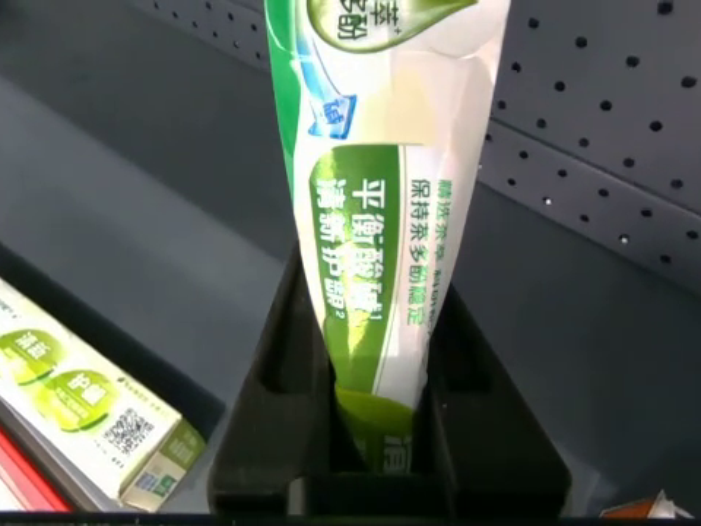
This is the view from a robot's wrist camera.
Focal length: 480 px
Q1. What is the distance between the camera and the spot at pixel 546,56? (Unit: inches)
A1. Close to 10.0 in.

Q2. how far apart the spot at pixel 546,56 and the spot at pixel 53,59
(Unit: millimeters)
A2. Just about 429 mm.

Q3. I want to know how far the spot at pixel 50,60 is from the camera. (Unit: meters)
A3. The spot at pixel 50,60 sits about 0.432 m away.

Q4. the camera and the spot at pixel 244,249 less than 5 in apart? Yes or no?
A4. No

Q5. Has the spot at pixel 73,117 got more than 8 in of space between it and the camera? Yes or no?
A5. Yes

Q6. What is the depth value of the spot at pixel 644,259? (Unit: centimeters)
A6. Depth: 29.4 cm.

